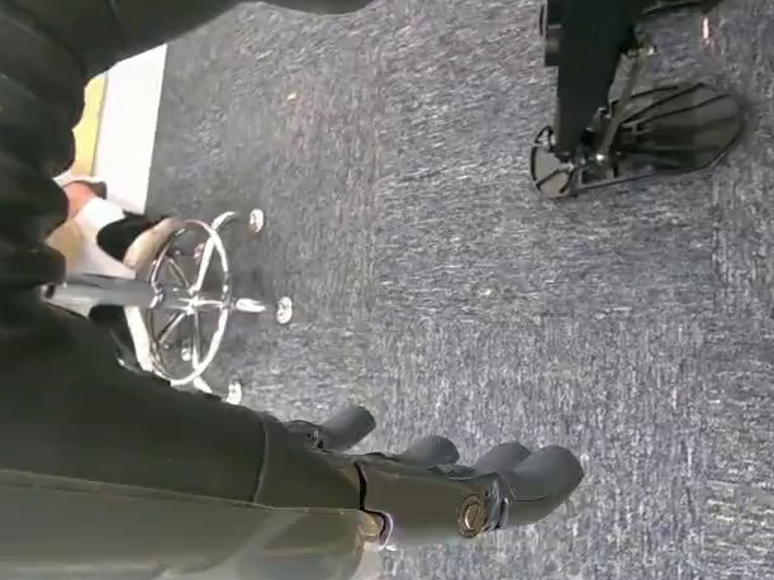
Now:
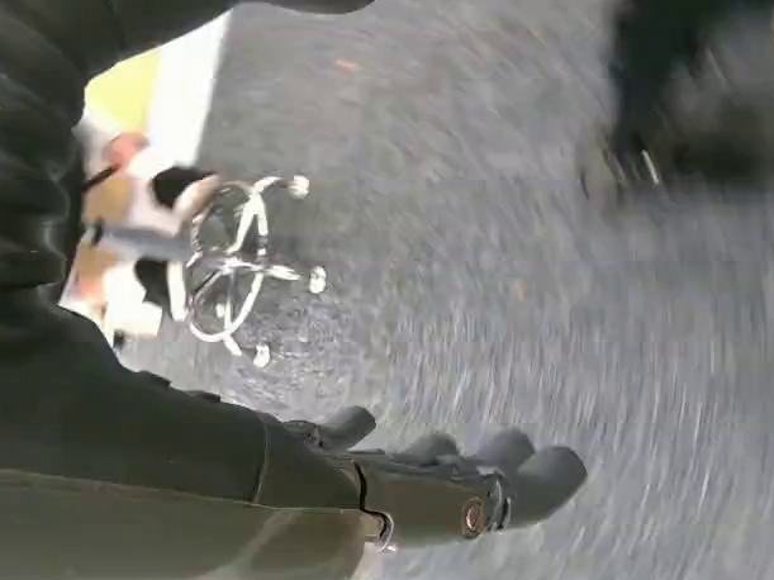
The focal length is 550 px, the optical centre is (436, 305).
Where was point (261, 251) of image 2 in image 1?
[224, 287]
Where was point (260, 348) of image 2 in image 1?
[231, 387]
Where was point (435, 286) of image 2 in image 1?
[403, 300]
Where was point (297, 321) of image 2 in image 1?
[267, 353]
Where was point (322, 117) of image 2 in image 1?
[272, 149]
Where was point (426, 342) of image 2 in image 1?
[400, 356]
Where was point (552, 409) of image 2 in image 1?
[533, 407]
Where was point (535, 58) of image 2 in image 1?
[475, 70]
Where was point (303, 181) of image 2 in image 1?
[259, 214]
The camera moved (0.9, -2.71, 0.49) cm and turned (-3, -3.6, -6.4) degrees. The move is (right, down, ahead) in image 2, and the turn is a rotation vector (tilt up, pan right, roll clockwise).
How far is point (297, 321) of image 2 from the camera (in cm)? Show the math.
In image 1: (267, 353)
Lens distortion: small
With the camera's turn undone = (267, 353) rotated by (3, 3.6, 6.4) degrees = (302, 307)
Shift in y = 307 - 321 = -14 px
Pixels from centre = 307 - 305 = 2 px
Depth = (focal length × move down - pixels from centre × move ahead) / shift = (550 × (-2.71) - 2 × 0.49) / (-14) = (-1490.5 - 0.98) / (-14) = -1491.48 / (-14) = 106.5 cm
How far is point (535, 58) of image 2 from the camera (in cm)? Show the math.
In image 1: (475, 70)
Lens distortion: small
With the camera's turn undone = (475, 70) rotated by (3, 3.6, 6.4) degrees = (540, 41)
Shift in y = 41 - 58 = -17 px
Pixels from centre = 41 - 305 = -264 px
Depth = (focal length × move down - pixels from centre × move ahead) / shift = (550 × (-2.71) - (-264) × 0.49) / (-17) = (-1490.5 - (-129.36)) / (-17) = -1361.14 / (-17) = 80.1 cm
